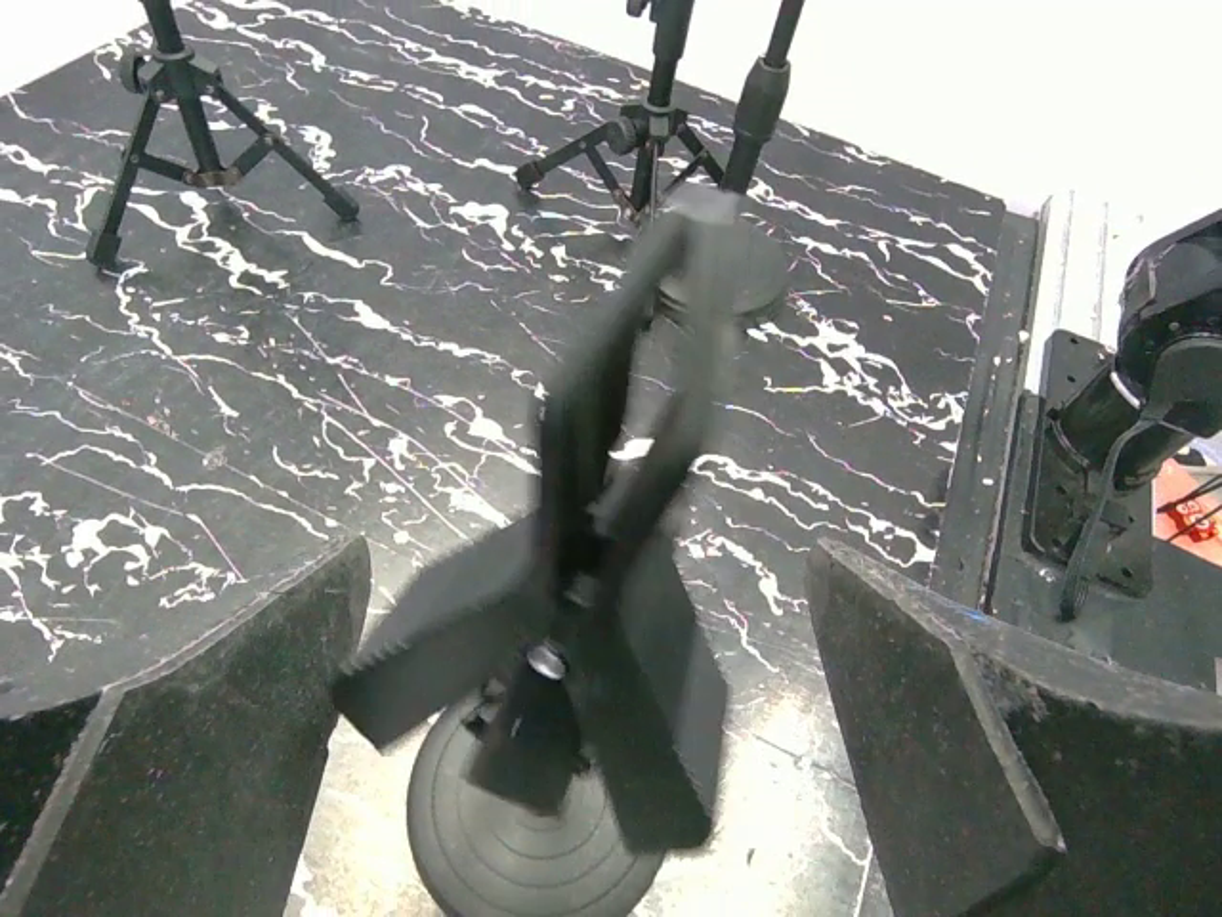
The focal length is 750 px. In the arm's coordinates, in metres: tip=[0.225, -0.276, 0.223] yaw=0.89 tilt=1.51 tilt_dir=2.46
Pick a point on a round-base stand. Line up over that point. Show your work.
Round-base stand: pixel (489, 858)
Going straight down, the gripper lands at: (528, 799)
Offset right in the picture ≈ -0.014 m
Offset up in the picture ≈ -0.026 m
Picture right, in the arm's axes = (cos(yaw), sin(yaw)) = (cos(0.89), sin(0.89)) = (0.629, 0.777)
Picture up, in the arm's axes = (-sin(yaw), cos(yaw)) = (-0.777, 0.629)
Move = offset right * picture right + offset up * picture up = -0.014 * (0.629, 0.777) + (-0.026) * (-0.777, 0.629) = (0.011, -0.027) m
New position = tip + move = (0.225, -0.276) + (0.011, -0.027) = (0.236, -0.303) m
Distance to move = sqrt(0.011^2 + (-0.027)^2) = 0.029 m
Lined up before the move (within 0.02 m)? 0.029 >= 0.02, so no
